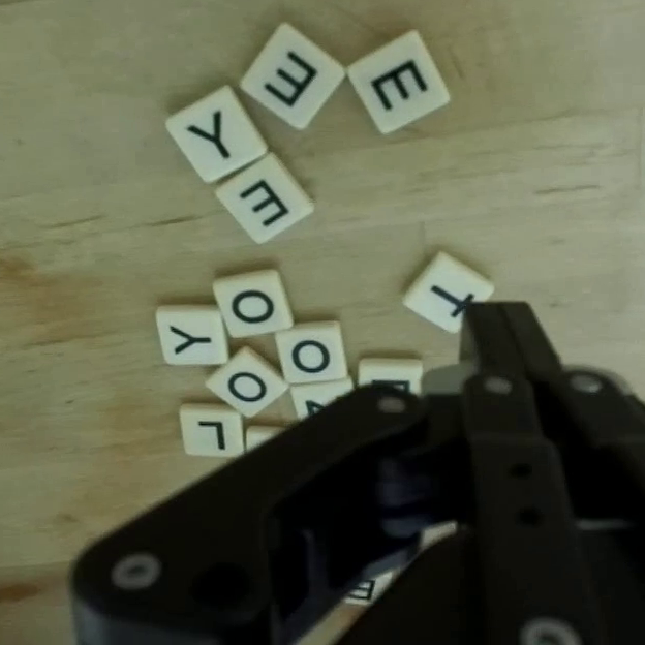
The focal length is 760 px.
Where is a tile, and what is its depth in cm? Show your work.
Pixel: (398, 83)
Opposite edges: (380, 48), (418, 120)
Size in the image = √((418 - 380)² + (120 - 48)²) = 81 px
Real size ≈ 1.9 cm
Distance = focal length × real size / size in the image = 760 × 1.9 / 81 = 17.8 cm
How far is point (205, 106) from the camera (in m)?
0.182
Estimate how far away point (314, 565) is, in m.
0.105
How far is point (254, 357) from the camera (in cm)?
22.1
